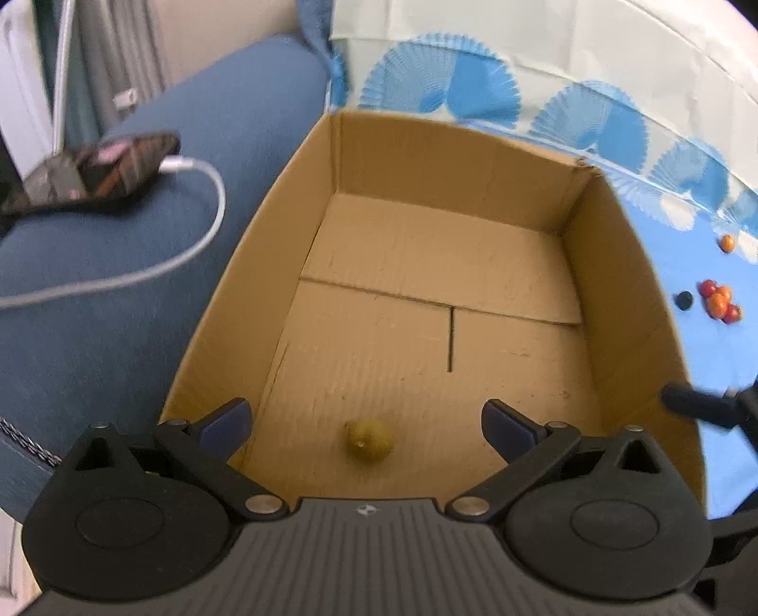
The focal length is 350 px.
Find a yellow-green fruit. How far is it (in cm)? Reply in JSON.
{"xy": [368, 441], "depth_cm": 22.1}
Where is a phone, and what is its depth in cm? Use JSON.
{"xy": [90, 173], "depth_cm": 16.8}
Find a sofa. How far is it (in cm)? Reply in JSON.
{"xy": [119, 322], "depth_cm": 14.9}
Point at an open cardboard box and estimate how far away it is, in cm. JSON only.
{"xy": [247, 256], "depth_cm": 19.5}
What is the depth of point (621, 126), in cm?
46.6
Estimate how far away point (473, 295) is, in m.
0.309
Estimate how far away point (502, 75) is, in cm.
45.7
